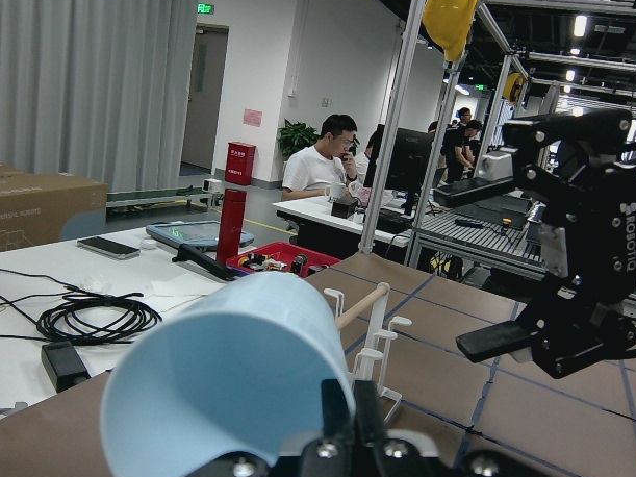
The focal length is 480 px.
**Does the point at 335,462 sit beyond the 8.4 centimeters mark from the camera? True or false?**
True

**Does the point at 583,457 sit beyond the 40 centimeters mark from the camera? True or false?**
True

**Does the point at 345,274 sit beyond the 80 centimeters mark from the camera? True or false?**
True

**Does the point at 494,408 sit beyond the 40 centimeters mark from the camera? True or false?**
True

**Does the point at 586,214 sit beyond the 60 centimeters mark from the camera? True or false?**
False

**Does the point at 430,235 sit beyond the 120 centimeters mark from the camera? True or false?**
True

